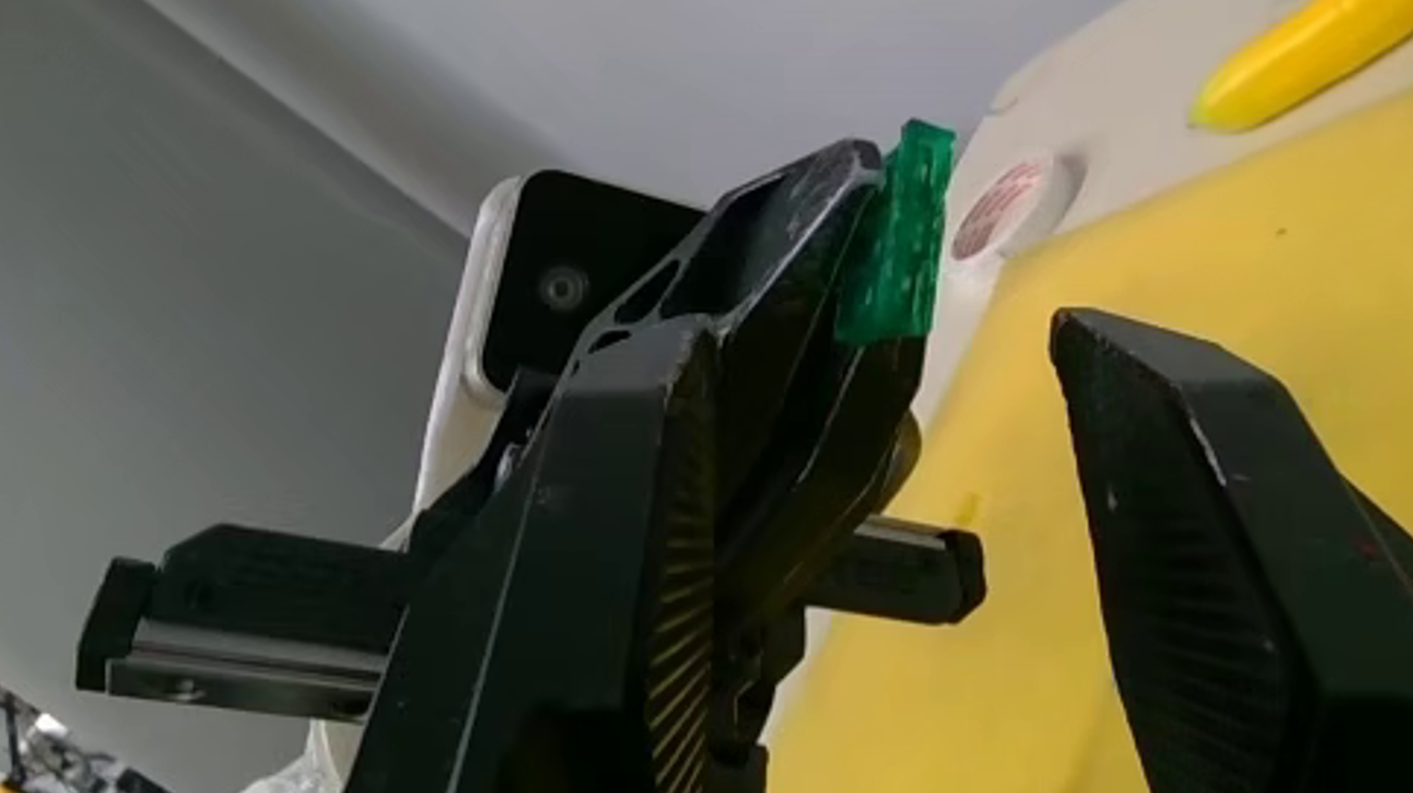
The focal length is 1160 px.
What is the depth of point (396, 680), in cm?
6.0
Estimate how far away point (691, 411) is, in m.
0.08
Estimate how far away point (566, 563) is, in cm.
6.3
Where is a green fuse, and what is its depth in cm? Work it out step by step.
Pixel: (890, 279)
Endpoints: (881, 337), (915, 120)
Apparent span = √((915 − 881)² + (337 − 120)²) = 220 px
Real span ≈ 1.9 cm
Depth = focal length × real span / apparent span = 1160 × 1.9 / 220 = 10.0 cm
